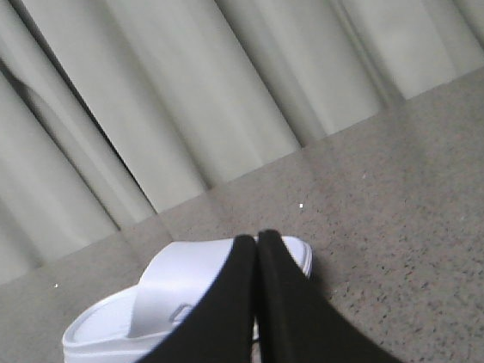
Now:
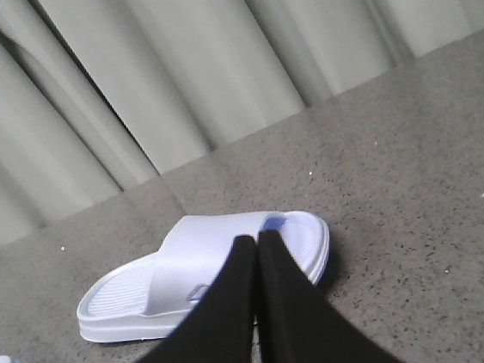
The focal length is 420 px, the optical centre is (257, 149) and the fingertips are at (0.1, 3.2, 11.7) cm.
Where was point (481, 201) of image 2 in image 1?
[460, 224]
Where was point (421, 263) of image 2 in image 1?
[400, 282]
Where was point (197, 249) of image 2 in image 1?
[182, 271]
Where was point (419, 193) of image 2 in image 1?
[401, 219]
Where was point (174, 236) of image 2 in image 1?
[160, 260]
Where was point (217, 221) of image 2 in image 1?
[203, 246]
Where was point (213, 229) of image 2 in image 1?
[199, 252]
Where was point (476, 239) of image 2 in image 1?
[453, 258]
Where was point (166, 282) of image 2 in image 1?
[149, 303]
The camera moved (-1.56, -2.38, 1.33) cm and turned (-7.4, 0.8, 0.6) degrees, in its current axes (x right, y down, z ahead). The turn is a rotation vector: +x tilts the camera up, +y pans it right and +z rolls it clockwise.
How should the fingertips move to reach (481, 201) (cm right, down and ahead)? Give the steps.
Match in image 1: (460, 224)
Lens distortion: small
Without the rotation = (460, 224) rotated by (7.4, -0.8, -0.6) degrees = (450, 167)
Parallax in y = 167 − 201 = -34 px
Pixels from centre = 167 − 149 = 18 px
Depth = (focal length × move down − pixels from centre × move ahead) / parallax = (420 × (-2.38) − 18 × 1.33) / (-34) = (-999.6 − 23.94) / (-34) = -1023.54 / (-34) = 30.1 cm
Right of the camera ≈ 15.9 cm
Down from the camera ≈ 3.7 cm
From the fingertips = (right, down, depth) − fingertips = (15.9, 3.7, 30.1) − (0.1, 3.2, 11.7) = (15.8, 0.5, 18.4) cm
Between the fingers? no
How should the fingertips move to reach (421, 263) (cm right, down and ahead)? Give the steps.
Match in image 1: (400, 282)
Lens distortion: small
Without the rotation = (400, 282) rotated by (7.4, -0.8, -0.6) degrees = (390, 222)
Parallax in y = 222 − 263 = -41 px
Pixels from centre = 222 − 149 = 73 px
Depth = (focal length × move down − pixels from centre × move ahead) / parallax = (420 × (-2.38) − 73 × 1.33) / (-41) = (-999.6 − 97.09) / (-41) = -1096.69 / (-41) = 26.7 cm
Right of the camera = (x − centre x) × depth / focal length = (421 − 257) × 26.7 / 420 = 10.4 cm
Down from the camera = (y − centre y) × depth / focal length = (263 − 149) × 26.7 / 420 = 7.2 cm
From the fingertips = (right, down, depth) − fingertips = (10.4, 7.2, 26.7) − (0.1, 3.2, 11.7) = (10.3, 4.0, 15.0) cm
Between the fingers? no
